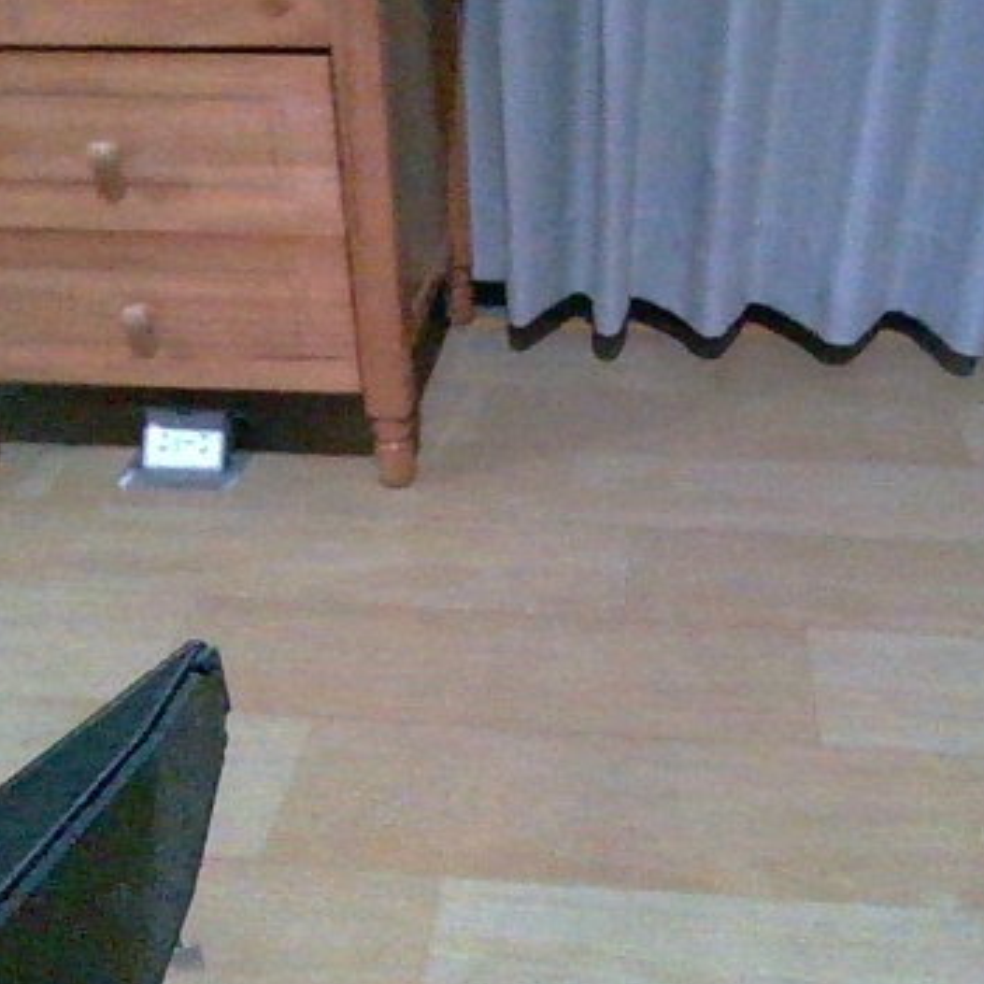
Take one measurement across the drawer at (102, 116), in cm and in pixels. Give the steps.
Physical size ≈ 13.7 cm
Edge pixels: (101, 229), (103, 55)
Size in the image = sqrt((103 - 101)^2 + (229 - 55)^2) = 174 px
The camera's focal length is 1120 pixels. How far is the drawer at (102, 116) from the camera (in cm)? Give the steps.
Depth = focal length * physical size / size in the image = 1120 * 13.7 / 174 = 88.2 cm
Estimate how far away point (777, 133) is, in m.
1.147
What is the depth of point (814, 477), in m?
1.085
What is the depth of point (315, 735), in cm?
80.8
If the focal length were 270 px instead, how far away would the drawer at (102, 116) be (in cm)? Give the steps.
Depth = focal length * physical size / size in the image = 270 * 13.7 / 174 = 21.3 cm
